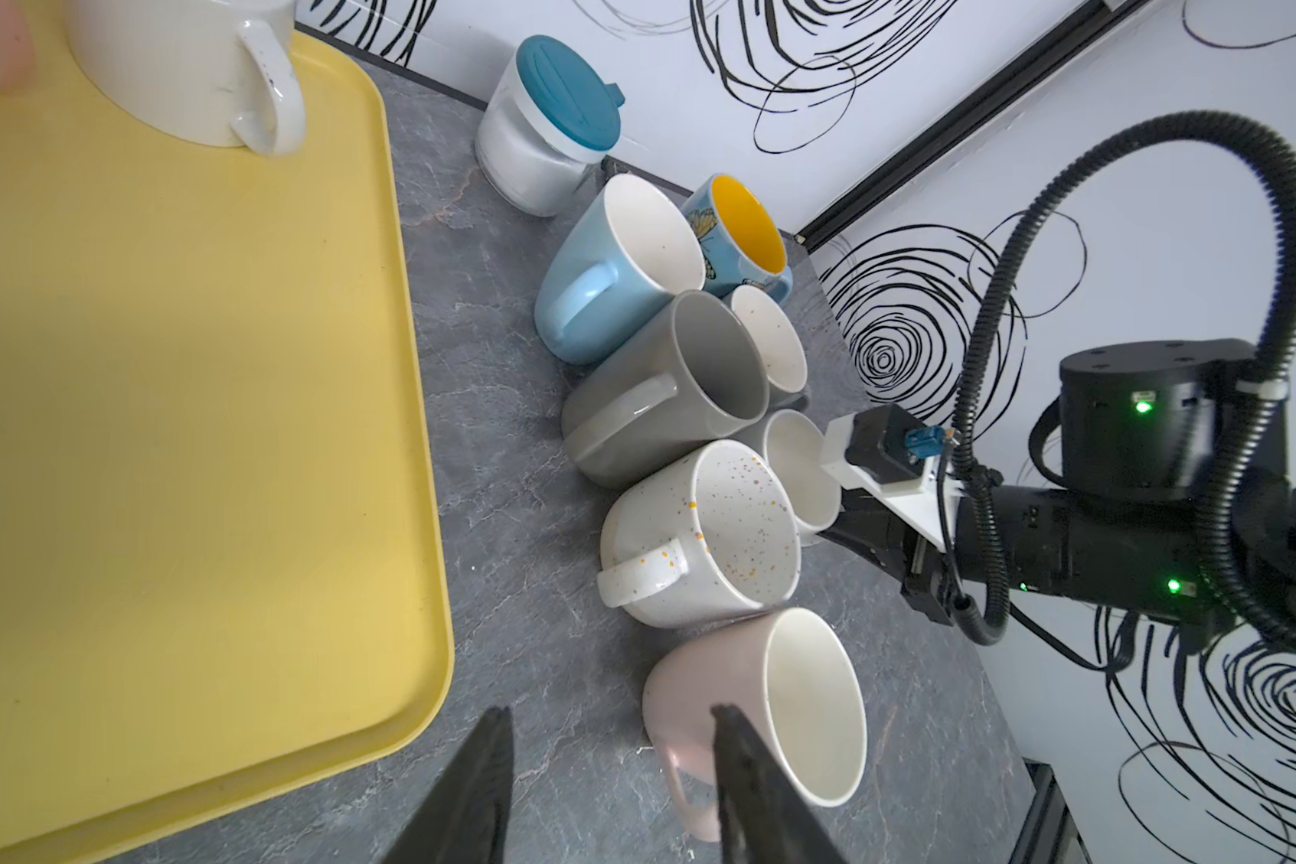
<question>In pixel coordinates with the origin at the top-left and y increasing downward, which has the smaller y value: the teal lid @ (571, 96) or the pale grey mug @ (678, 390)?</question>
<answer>The teal lid.</answer>
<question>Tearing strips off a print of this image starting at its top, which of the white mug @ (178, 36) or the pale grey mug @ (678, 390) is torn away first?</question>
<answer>The white mug.</answer>
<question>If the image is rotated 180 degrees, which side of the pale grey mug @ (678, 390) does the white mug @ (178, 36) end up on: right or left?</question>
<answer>Right.</answer>
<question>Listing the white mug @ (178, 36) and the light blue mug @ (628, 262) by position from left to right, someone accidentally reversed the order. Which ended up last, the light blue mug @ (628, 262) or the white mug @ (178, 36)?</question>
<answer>The white mug.</answer>
